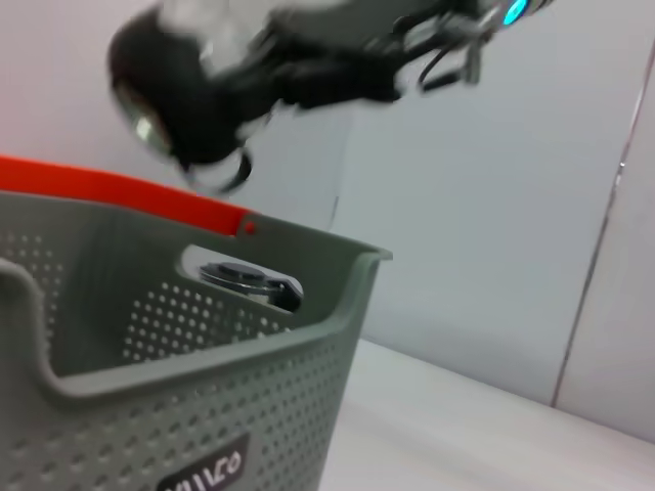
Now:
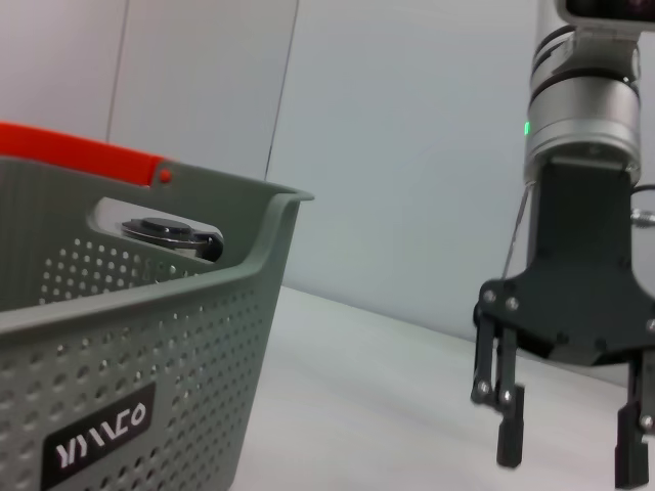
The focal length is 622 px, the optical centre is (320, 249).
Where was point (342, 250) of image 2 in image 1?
[404, 298]
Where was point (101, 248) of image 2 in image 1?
[187, 292]
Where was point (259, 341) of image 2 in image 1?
[336, 393]
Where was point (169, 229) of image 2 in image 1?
[243, 274]
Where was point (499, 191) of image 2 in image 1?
[568, 247]
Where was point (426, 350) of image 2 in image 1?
[489, 405]
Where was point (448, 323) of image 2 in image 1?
[512, 378]
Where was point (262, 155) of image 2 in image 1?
[329, 202]
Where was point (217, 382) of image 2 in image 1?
[300, 433]
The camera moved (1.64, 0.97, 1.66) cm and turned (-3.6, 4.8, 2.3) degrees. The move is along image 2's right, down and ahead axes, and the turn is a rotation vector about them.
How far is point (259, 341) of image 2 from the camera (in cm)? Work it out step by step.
Same point in image 1: (336, 393)
Lens distortion: small
With the camera's turn undone = (336, 393) rotated by (3.6, -4.8, -2.3) degrees = (289, 353)
Parallax in x = 289 - 259 = 30 px
Pixels from centre = 289 - 320 = -31 px
Depth = (focal length · move right - pixels from centre · move ahead) / parallax = (622 · 1.64 - (-31) · 1.66) / 30 = (1020.08 - (-51.46)) / 30 = 1071.54 / 30 = 35.7 cm
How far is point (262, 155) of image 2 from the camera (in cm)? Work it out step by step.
Same point in image 1: (329, 202)
Lens distortion: small
With the camera's turn undone = (329, 202) rotated by (3.6, -4.8, -2.3) degrees = (274, 163)
Parallax in x = 274 - 262 = 12 px
Pixels from centre = 274 - 320 = -46 px
Depth = (focal length · move right - pixels from centre · move ahead) / parallax = (622 · 1.64 - (-46) · 1.66) / 12 = (1020.08 - (-76.36)) / 12 = 1096.44 / 12 = 91.4 cm
